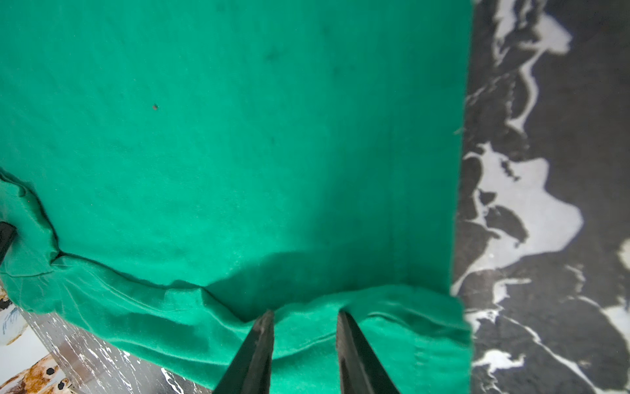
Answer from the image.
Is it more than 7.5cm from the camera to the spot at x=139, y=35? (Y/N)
Y
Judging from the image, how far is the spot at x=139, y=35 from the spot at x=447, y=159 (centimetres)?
13.5
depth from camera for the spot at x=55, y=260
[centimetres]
22.6
